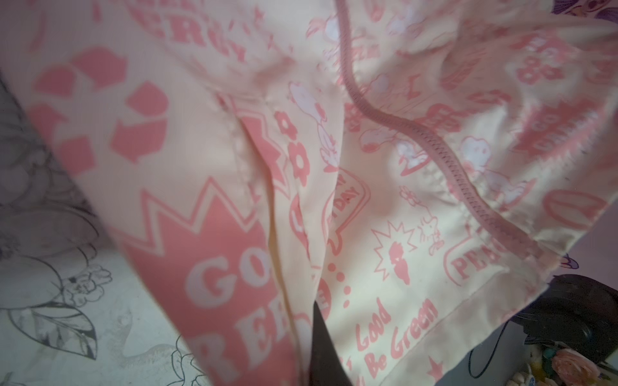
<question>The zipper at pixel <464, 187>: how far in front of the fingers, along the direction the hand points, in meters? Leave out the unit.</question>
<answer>0.058</answer>
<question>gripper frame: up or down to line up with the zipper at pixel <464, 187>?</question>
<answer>up</answer>
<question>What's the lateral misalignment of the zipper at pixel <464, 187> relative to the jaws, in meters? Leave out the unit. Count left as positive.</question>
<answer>-0.103</answer>
